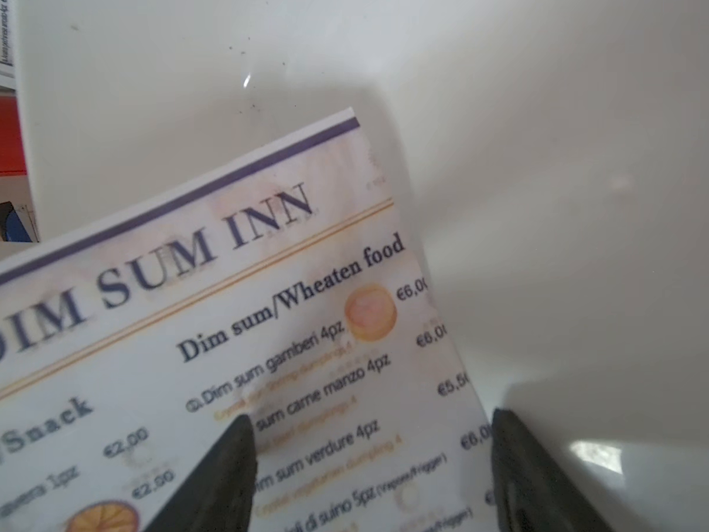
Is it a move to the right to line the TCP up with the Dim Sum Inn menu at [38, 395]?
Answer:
no
